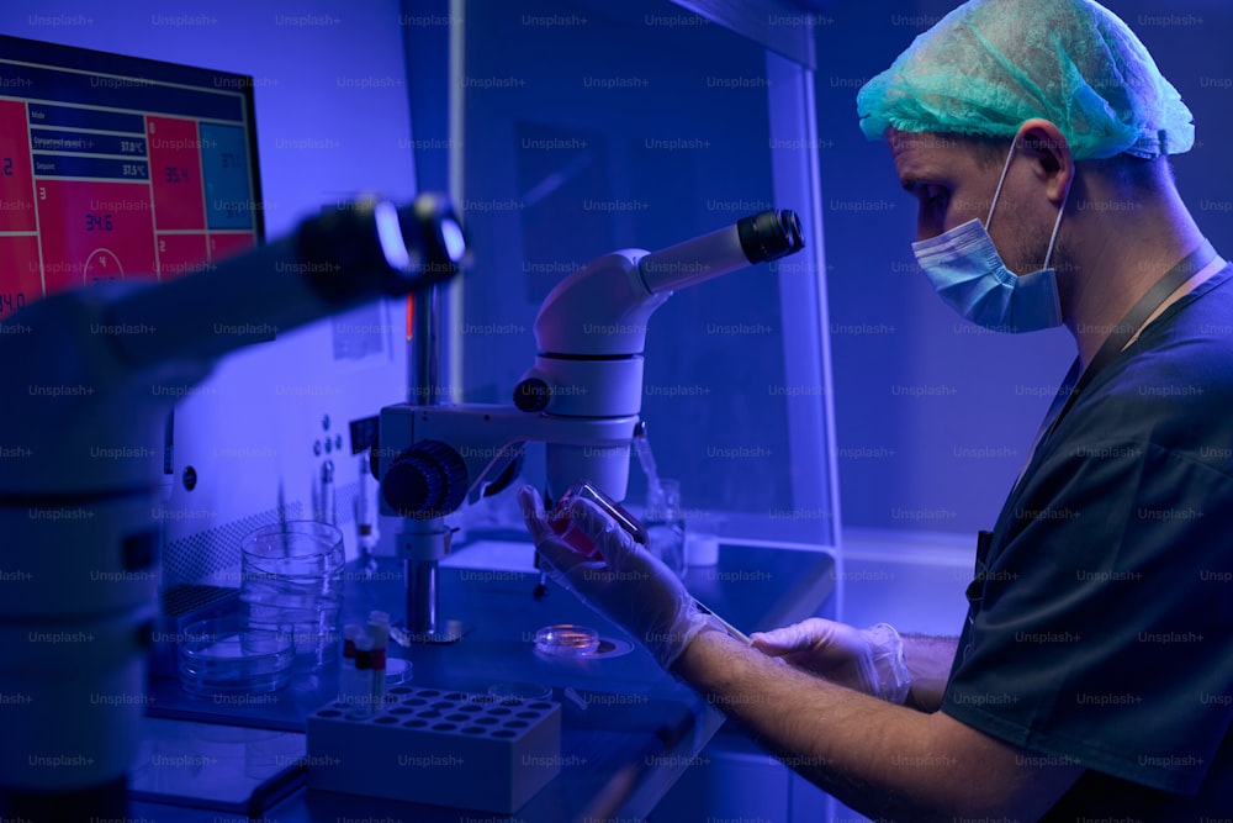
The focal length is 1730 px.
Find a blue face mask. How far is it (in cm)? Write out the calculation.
Location: (989, 275)
Endpoints: (930, 238), (1060, 322)
Size in pixels = √((1060 - 930)² + (322 - 238)²) = 155 px
True size ≈ 12.0 cm
Depth = focal length · true size / size in pixels = 1730 · 12.0 / 155 = 133.9 cm
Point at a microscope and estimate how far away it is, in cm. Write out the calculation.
Location: (550, 399)
Endpoints: (398, 543), (787, 210)
Size in pixels = √((787 - 398)² + (543 - 210)²) = 512 px
True size ≈ 41.6 cm
Depth = focal length · true size / size in pixels = 1730 · 41.6 / 512 = 140.6 cm
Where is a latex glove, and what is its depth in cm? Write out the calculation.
Location: (617, 578)
Endpoints: (518, 491), (691, 639)
Size in pixels = √((691 - 518)² + (639 - 491)²) = 228 px
True size ≈ 17.5 cm
Depth = focal length · true size / size in pixels = 1730 · 17.5 / 228 = 132.8 cm
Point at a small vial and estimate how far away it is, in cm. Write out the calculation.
Location: (379, 655)
Endpoints: (377, 710), (380, 612)
Size in pixels = √((380 - 377)² + (710 - 612)²) = 98 px
True size ≈ 6.8 cm
Depth = focal length · true size / size in pixels = 1730 · 6.8 / 98 = 120.0 cm
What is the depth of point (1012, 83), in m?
1.283
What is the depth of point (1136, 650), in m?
1.112
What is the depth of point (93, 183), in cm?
139.7
